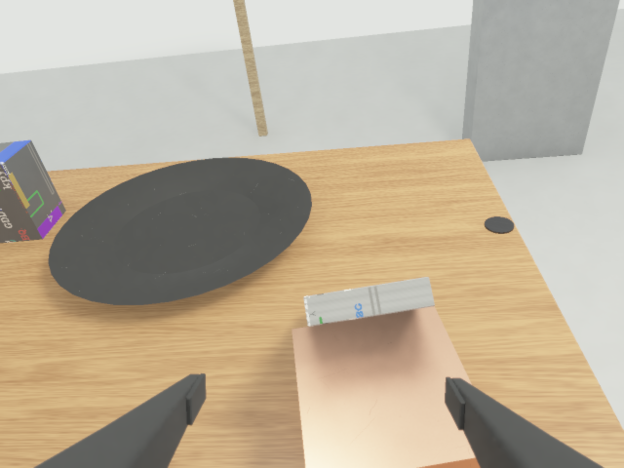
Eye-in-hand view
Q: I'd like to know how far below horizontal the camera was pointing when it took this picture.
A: 35°
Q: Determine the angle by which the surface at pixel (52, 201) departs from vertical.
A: 0°
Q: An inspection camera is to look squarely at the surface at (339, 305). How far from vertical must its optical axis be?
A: 44°
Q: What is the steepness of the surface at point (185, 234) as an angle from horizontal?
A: 0°
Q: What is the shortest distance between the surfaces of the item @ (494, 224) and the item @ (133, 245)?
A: 15.4 centimetres
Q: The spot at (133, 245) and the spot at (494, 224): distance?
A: 33.0 centimetres
